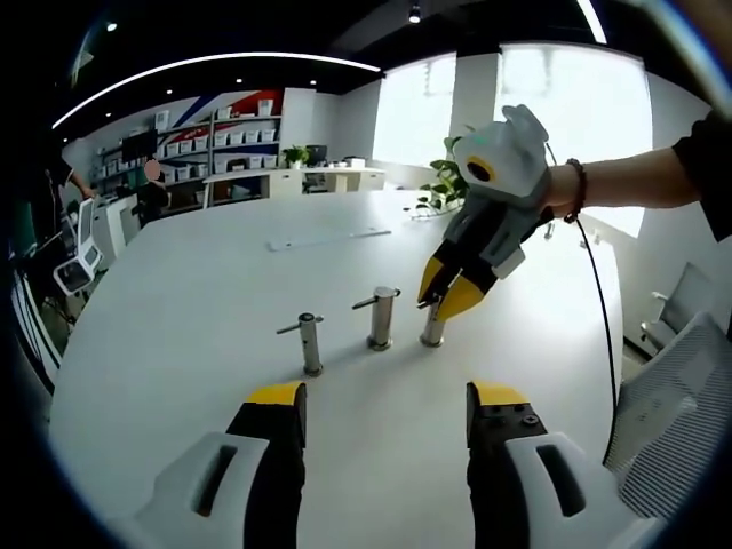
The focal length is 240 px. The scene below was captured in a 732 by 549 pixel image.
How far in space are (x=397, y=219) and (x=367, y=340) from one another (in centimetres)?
53.3

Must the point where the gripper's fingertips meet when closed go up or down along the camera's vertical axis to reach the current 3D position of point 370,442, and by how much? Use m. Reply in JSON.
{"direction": "down", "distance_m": 0.063}

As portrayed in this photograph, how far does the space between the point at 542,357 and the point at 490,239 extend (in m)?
0.171

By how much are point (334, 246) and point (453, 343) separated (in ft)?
1.025

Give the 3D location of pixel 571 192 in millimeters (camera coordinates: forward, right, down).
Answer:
(166, 180, -81)

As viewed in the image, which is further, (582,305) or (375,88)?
(375,88)

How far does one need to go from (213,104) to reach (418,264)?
18.108ft

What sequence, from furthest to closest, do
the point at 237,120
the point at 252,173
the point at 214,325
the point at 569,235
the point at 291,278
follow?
the point at 237,120 → the point at 252,173 → the point at 569,235 → the point at 291,278 → the point at 214,325

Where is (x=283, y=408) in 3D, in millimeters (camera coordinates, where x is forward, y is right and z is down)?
(78, -37, 50)

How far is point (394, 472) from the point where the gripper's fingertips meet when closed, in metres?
0.079

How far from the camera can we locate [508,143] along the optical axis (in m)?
0.140

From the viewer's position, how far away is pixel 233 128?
135.81 inches

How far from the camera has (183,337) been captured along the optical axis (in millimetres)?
206

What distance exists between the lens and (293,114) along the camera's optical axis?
4.087 m

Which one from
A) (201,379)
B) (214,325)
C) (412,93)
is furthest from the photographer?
(412,93)

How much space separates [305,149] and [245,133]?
2039 mm

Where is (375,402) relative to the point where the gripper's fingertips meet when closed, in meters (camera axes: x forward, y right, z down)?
(0.070, -0.007, 0.045)

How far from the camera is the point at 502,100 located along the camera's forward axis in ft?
6.384

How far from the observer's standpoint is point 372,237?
55.0 cm

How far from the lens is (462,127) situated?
2.433 metres

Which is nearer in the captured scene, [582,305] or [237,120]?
[582,305]

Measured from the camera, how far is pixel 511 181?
6.06 inches

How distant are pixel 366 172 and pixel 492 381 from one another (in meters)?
3.401

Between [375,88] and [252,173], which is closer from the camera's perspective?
[252,173]

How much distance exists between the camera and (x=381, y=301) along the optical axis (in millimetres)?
218

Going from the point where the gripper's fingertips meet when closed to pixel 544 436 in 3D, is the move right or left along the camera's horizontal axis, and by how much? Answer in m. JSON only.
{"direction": "right", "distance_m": 0.052}

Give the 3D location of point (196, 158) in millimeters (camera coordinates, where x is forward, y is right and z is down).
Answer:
(3201, -3517, -2292)
